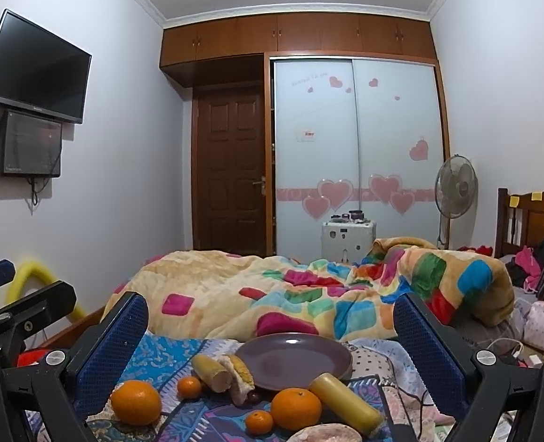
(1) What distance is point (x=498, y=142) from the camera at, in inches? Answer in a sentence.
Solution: The distance from the camera to point (x=498, y=142) is 54.1 in.
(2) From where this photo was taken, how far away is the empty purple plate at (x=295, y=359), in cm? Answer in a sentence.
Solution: Measured from the camera, the empty purple plate at (x=295, y=359) is 46.5 cm away.
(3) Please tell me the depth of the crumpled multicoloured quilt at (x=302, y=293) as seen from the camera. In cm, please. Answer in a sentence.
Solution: Measured from the camera, the crumpled multicoloured quilt at (x=302, y=293) is 93.7 cm away.
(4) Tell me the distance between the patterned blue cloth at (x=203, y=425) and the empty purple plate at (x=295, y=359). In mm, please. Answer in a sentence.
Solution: Between the patterned blue cloth at (x=203, y=425) and the empty purple plate at (x=295, y=359), the distance is 215 mm.
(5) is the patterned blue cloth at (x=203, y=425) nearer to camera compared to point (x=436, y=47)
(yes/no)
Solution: yes
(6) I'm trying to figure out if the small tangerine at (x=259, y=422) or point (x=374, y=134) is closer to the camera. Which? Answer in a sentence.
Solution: Checking the small tangerine at (x=259, y=422) against point (x=374, y=134), the one with less depth is the small tangerine at (x=259, y=422).
